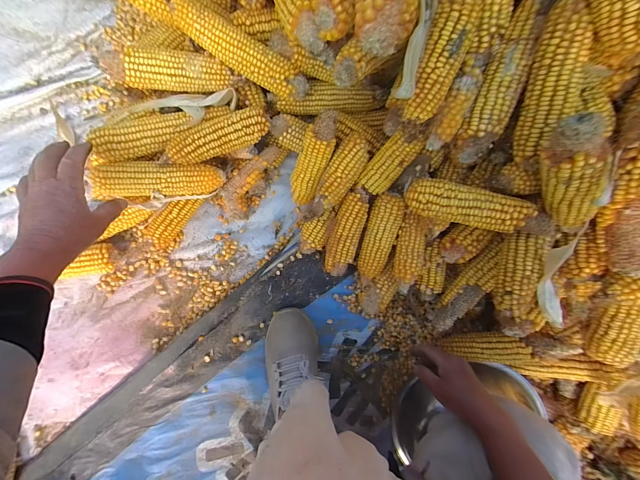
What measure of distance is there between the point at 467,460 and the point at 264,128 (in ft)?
1.77

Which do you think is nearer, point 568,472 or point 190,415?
point 568,472

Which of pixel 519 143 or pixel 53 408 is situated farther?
pixel 53 408

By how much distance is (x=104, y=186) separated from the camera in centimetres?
40.8

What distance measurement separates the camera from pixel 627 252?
0.31 meters

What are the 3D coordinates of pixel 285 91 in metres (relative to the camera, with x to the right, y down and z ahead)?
(-0.049, -0.215, 0.398)

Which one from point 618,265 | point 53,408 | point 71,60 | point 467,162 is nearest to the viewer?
point 618,265

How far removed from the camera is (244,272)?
0.51 metres

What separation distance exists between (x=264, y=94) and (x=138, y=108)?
0.623 ft

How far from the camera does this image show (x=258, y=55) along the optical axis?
1.229ft

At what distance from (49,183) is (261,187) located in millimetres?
274

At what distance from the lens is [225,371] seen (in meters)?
0.51

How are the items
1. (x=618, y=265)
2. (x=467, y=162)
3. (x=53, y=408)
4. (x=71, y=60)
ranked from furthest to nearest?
(x=71, y=60) > (x=53, y=408) > (x=467, y=162) > (x=618, y=265)

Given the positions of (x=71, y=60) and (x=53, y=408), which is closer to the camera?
(x=53, y=408)

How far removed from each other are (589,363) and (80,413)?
2.769ft

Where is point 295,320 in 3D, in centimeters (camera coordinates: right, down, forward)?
(-4.4, 14.3, 48.7)

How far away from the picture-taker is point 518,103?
341mm

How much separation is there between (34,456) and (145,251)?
0.39m

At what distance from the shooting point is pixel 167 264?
1.654 feet

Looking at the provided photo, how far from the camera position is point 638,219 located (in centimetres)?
30.5

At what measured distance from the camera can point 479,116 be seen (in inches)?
13.19

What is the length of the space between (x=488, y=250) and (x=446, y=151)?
6.65 inches

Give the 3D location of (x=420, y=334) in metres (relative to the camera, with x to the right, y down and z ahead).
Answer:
(0.194, 0.183, 0.531)
